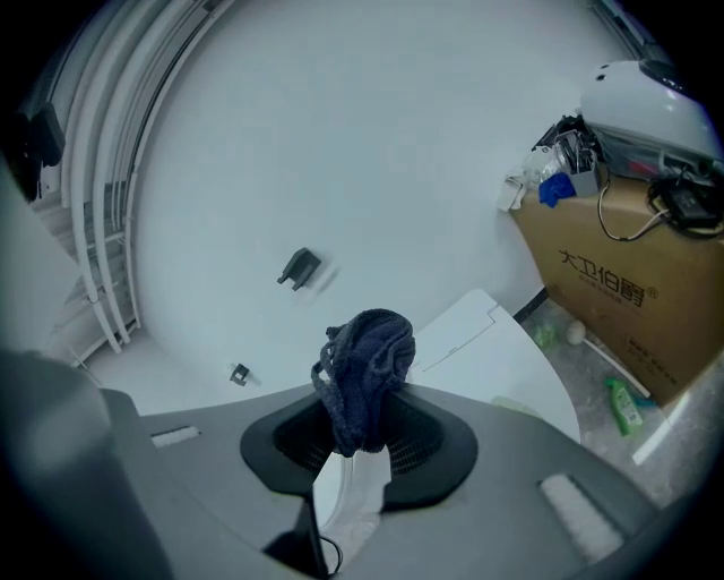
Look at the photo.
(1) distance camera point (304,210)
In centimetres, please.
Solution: 63.7
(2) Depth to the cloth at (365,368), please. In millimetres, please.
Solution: 91
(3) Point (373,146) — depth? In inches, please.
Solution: 20.0
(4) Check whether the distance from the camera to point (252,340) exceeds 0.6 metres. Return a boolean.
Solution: true
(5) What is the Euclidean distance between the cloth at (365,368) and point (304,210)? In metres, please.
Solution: 0.713
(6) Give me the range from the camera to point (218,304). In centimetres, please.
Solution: 90.1
